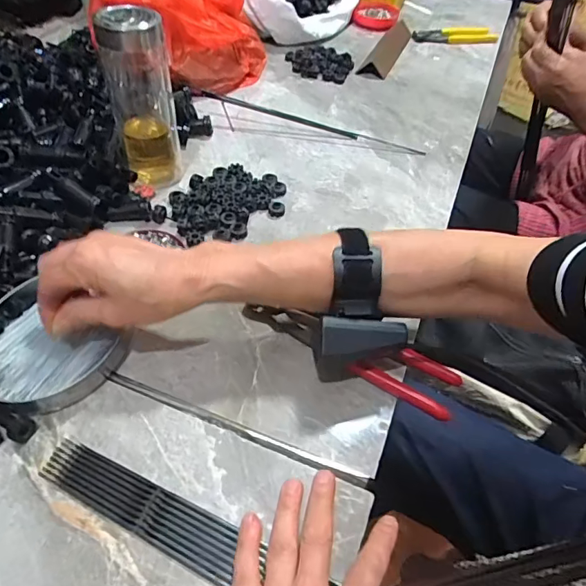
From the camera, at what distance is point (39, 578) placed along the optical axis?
0.289 m

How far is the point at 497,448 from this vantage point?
0.492 metres

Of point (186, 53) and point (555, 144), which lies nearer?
point (186, 53)

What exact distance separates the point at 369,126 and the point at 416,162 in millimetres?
99

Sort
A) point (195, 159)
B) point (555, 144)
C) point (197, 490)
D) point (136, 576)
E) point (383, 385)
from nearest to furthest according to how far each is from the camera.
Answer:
point (136, 576)
point (197, 490)
point (383, 385)
point (195, 159)
point (555, 144)

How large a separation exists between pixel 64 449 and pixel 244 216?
0.283 metres

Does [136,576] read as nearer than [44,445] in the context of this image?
Yes

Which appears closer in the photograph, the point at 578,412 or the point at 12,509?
the point at 12,509

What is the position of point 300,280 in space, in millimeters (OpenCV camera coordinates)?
(6, -10, 350)

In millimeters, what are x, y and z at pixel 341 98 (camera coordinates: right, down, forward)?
(74, -297, 718)

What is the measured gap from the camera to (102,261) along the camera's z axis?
1.083 ft

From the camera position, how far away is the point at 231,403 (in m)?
0.377

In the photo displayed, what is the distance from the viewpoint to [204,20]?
26.93 inches

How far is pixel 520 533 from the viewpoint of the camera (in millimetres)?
457

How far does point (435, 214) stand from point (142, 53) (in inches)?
13.83

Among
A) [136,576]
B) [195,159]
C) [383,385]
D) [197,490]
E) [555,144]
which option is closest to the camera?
[136,576]

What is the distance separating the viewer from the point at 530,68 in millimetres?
661

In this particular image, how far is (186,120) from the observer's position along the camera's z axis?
608 mm

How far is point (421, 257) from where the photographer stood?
13.67 inches

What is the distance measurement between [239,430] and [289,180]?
1.067ft

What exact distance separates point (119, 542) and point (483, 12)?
1.221m

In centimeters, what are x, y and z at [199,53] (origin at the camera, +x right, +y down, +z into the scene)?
(-13.4, -34.3, 67.5)

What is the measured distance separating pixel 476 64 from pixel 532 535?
0.723 m
